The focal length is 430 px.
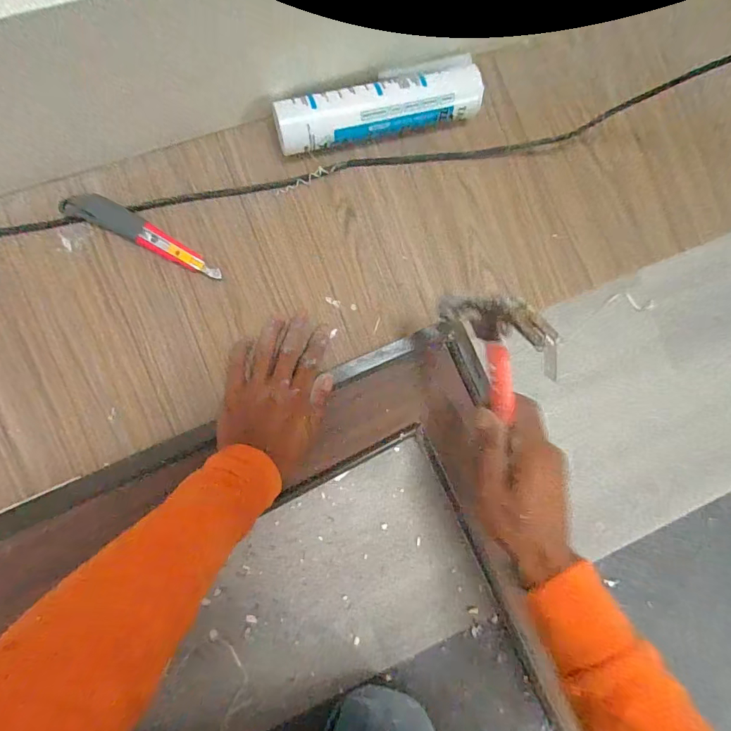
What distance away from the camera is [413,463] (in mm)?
476

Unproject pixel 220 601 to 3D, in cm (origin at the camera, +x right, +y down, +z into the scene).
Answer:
(-15.4, 25.0, 45.3)

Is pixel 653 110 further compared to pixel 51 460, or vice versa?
pixel 653 110

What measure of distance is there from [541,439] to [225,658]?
0.399m

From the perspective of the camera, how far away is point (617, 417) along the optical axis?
53.0 centimetres

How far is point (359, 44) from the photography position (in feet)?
1.379

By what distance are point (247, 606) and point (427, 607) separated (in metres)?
0.198

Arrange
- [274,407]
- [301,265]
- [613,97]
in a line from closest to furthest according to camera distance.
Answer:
[274,407], [301,265], [613,97]

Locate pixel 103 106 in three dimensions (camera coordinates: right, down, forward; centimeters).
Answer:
(-24.8, -24.5, 40.5)

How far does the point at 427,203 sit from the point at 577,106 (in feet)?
0.729

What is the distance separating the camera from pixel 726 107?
1.848 ft

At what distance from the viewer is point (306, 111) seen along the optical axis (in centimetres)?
41.6

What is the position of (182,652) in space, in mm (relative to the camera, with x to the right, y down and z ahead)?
(-190, 298, 444)

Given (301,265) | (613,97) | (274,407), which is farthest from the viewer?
(613,97)

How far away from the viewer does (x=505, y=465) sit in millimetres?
341

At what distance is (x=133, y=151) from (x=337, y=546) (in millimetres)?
465

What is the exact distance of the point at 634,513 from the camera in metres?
0.532

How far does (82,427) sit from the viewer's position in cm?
43.2

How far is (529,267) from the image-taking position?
509mm

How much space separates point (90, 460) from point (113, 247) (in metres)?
0.215

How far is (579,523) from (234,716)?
0.442m

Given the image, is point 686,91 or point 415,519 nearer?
point 415,519
